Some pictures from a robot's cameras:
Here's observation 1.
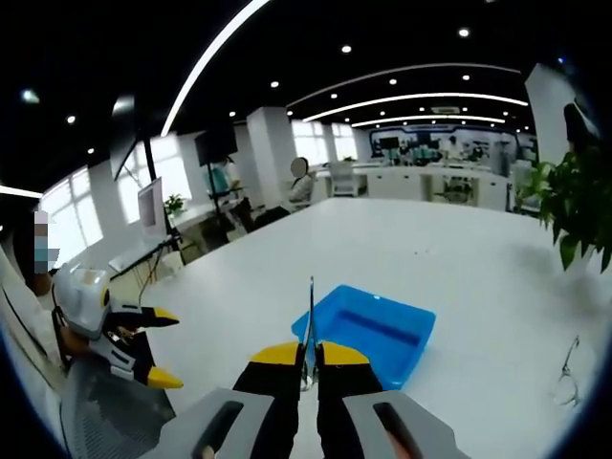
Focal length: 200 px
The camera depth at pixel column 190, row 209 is 267 centimeters.
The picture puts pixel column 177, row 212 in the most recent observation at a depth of 265 centimeters.
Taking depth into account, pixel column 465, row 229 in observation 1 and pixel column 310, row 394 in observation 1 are 65 centimeters apart.
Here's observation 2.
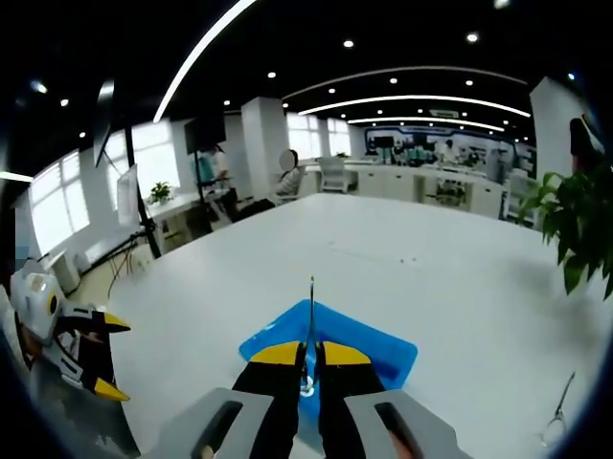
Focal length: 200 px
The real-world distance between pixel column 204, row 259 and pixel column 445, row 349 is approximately 60 centimeters.
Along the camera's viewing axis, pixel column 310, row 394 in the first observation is 20 centimeters out.
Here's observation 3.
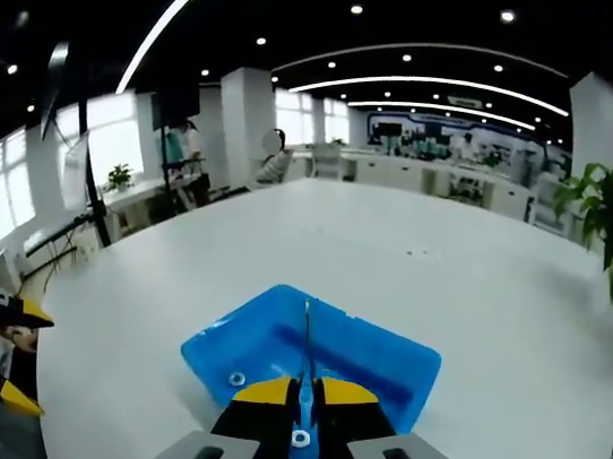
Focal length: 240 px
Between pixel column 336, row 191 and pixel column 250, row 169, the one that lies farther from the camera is pixel column 250, row 169.
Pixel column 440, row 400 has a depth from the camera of 14 centimeters.
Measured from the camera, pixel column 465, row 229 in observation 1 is 52 centimeters away.
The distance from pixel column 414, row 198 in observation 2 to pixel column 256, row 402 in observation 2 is 278 centimeters.
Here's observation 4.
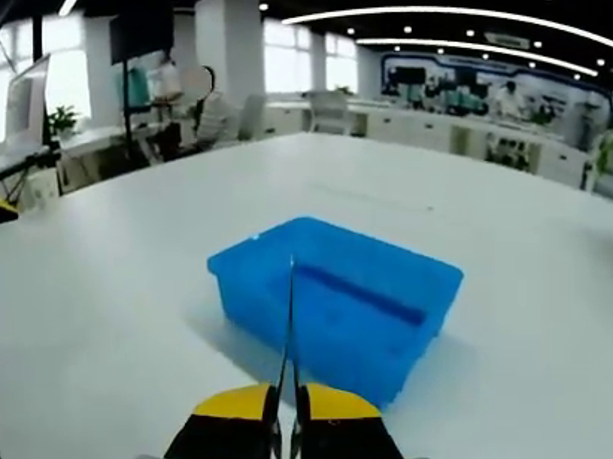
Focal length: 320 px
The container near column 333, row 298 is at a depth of 27 centimeters.
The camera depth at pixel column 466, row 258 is 34 centimeters.
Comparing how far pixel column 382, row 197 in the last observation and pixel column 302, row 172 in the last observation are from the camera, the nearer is pixel column 382, row 197 in the last observation.
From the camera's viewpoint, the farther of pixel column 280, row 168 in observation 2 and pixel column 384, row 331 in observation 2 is pixel column 280, row 168 in observation 2.
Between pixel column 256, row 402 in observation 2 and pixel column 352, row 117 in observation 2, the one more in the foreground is pixel column 256, row 402 in observation 2.
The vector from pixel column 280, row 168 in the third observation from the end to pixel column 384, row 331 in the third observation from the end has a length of 447 centimeters.
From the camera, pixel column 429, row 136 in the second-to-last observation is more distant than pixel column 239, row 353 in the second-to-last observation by 457 centimeters.
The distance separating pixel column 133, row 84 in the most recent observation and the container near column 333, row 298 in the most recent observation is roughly 186 centimeters.
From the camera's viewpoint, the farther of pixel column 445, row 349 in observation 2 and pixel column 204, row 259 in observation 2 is pixel column 204, row 259 in observation 2.
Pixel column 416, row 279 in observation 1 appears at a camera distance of 37 centimeters.
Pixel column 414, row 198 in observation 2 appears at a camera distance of 235 centimeters.
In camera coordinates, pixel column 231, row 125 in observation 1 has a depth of 156 centimeters.
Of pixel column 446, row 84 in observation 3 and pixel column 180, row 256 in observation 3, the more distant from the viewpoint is pixel column 446, row 84 in observation 3.
